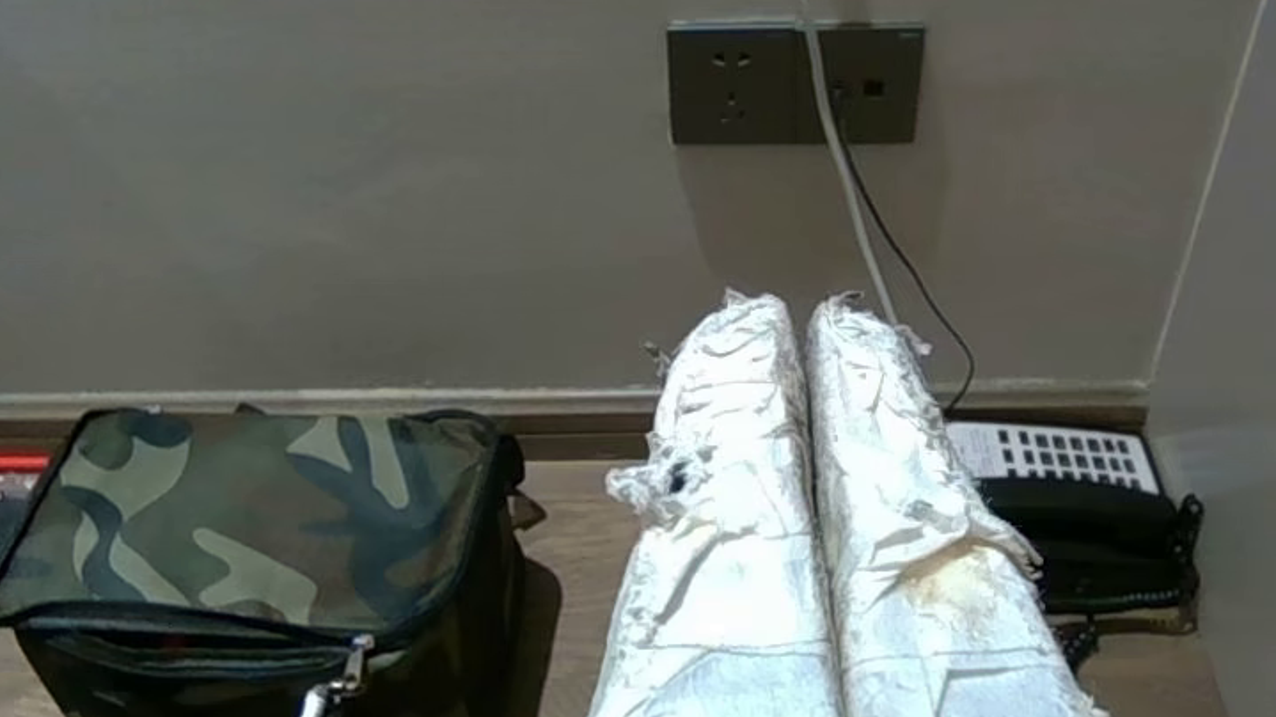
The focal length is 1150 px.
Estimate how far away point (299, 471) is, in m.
0.802
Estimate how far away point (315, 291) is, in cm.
93.8
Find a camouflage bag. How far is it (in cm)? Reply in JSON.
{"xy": [244, 519], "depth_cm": 77.1}
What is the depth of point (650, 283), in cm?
92.8
